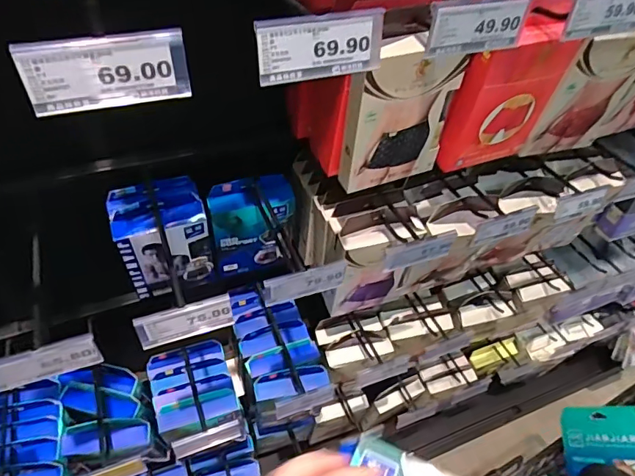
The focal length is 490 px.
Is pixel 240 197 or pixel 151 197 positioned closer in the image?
pixel 151 197

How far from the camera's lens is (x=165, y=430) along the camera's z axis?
30.75 inches

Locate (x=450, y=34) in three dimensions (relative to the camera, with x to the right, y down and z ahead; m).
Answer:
(0.112, -0.171, 0.413)

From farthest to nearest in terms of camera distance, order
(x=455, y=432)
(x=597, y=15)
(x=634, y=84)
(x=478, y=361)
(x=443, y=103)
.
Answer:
(x=455, y=432) > (x=478, y=361) > (x=634, y=84) > (x=443, y=103) > (x=597, y=15)

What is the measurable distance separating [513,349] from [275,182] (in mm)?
750

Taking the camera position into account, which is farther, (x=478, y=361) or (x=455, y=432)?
(x=455, y=432)

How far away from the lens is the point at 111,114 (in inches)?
27.52

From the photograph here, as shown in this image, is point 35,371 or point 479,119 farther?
point 479,119

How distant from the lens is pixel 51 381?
806mm

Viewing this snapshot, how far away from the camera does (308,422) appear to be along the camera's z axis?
1.073 meters

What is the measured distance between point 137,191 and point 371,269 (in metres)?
0.360

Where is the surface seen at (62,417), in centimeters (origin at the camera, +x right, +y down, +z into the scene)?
(-40.4, 28.6, 78.4)

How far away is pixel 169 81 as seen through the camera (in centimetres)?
34.9

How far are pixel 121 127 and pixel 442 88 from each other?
44.9cm

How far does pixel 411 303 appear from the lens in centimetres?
94.4

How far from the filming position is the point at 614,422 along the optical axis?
0.628 meters

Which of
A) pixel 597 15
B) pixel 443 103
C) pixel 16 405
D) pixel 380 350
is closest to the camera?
pixel 597 15

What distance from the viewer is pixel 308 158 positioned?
770 mm

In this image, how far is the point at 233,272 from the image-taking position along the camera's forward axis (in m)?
0.863

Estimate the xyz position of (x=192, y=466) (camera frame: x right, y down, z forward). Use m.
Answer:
(-0.250, 0.459, 0.977)

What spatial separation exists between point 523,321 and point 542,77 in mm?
487

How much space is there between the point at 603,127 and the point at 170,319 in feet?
2.086

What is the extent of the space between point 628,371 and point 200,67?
4.563ft
